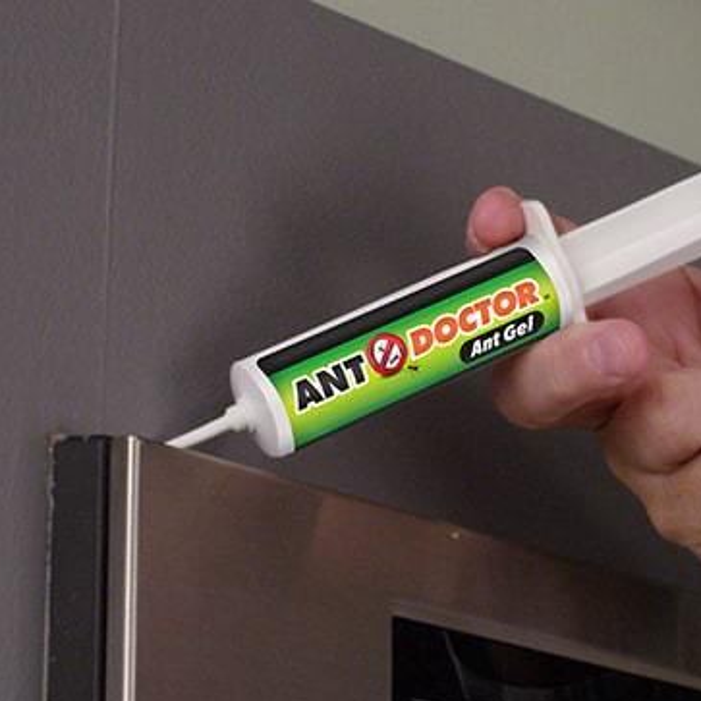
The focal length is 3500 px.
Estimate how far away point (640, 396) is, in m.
0.93
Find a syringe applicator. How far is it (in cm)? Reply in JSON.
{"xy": [477, 309], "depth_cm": 87.2}
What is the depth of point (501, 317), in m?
0.88
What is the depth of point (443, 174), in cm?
98.5
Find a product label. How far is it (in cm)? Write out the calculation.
Position in the image: (414, 342)
Edges: (282, 400), (549, 280)
Span in pixels = √((549 - 282)² + (400 - 280)²) = 293 px
Real span ≈ 7.2 cm
Depth = focal length · real span / span in pixels = 3500 · 7.2 / 293 = 86.0 cm
